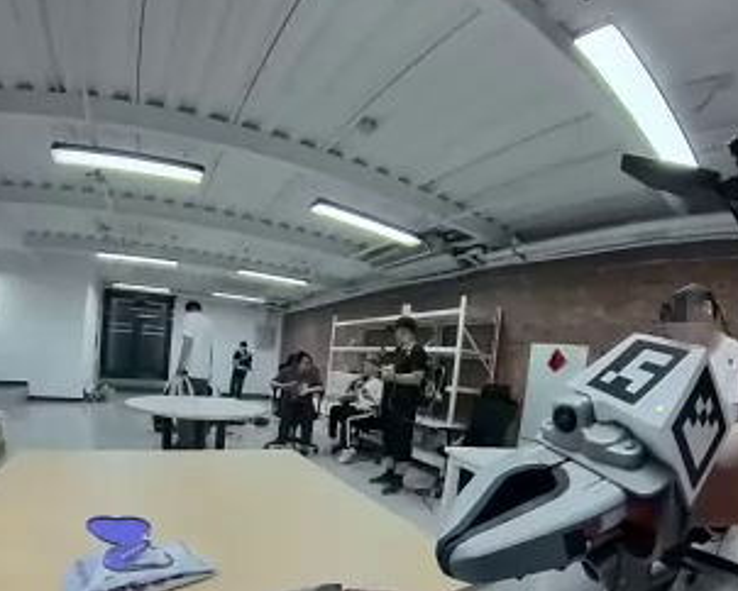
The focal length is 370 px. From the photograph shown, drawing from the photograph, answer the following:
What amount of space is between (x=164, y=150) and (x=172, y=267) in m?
2.966

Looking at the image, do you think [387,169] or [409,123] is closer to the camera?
[409,123]

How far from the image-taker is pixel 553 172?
3125 mm

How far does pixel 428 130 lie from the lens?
2.888 metres

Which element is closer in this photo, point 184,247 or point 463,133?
point 463,133

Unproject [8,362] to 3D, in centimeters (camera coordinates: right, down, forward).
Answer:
(-654.5, 74.2, 493.2)

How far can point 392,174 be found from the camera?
142.91 inches

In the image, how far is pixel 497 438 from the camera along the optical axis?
11.187ft

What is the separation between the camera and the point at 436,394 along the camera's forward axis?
343.3 cm

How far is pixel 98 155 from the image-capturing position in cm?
247.4

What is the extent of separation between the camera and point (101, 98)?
91.78 inches

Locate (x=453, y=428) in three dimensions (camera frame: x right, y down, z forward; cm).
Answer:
(93.7, 139.4, 374.8)

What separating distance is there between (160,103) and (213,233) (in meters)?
3.070

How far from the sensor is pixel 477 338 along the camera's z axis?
15.162ft

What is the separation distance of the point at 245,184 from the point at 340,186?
102.3 centimetres

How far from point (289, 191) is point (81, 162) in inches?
83.45

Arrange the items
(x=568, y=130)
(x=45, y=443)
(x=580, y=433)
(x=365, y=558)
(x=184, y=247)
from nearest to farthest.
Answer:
(x=580, y=433) < (x=365, y=558) < (x=568, y=130) < (x=45, y=443) < (x=184, y=247)

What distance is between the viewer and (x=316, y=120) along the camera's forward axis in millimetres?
2874

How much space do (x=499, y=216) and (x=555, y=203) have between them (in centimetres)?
67.5

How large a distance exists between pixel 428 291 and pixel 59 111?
4827mm

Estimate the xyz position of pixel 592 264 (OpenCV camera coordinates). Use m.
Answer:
(2.296, -0.415, 3.657)

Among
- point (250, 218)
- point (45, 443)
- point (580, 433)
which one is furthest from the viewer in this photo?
point (250, 218)

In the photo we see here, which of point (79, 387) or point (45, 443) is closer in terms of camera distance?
point (45, 443)
